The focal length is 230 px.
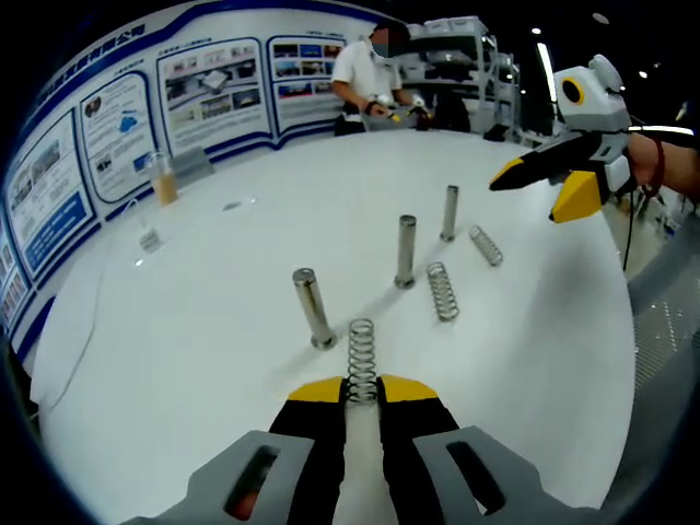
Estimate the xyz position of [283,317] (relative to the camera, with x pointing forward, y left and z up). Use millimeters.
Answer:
(168, 55, -38)

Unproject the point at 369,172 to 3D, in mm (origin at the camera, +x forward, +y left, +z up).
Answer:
(456, -28, 201)

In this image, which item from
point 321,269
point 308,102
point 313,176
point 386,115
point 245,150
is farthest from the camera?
point 308,102

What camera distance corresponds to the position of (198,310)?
0.584 ft

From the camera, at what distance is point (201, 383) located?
0.121 meters

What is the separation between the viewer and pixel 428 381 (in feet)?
0.392

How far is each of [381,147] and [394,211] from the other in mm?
558

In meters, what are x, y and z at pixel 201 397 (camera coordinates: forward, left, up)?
(0.113, 0.104, -0.087)

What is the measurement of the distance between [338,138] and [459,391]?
1.245m

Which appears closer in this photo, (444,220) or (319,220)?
(444,220)

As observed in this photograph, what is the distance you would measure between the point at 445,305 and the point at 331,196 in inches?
10.41

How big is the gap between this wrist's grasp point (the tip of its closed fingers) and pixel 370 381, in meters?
0.010

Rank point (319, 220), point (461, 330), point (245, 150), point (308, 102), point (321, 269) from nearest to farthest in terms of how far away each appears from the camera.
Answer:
point (461, 330) < point (321, 269) < point (319, 220) < point (245, 150) < point (308, 102)

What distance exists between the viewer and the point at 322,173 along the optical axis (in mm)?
480

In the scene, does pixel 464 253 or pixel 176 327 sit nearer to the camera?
pixel 176 327

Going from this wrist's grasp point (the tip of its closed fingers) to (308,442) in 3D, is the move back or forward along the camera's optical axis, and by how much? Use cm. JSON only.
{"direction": "back", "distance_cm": 6.0}

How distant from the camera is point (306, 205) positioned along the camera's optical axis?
1.104 feet

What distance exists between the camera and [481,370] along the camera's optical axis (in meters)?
0.119

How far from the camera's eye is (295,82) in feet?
5.515

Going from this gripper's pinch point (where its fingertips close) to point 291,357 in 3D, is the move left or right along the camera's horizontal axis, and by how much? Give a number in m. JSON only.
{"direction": "left", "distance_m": 0.046}

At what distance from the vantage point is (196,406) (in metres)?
0.107

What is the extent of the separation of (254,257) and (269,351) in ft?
0.414

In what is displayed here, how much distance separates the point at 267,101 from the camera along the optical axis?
5.321ft

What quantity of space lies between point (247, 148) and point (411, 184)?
199.2 cm

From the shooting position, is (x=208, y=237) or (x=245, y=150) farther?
(x=245, y=150)

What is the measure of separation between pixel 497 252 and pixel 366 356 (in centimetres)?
15.8

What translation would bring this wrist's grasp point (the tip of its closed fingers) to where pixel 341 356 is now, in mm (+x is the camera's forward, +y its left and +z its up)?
(24, 12, 3)
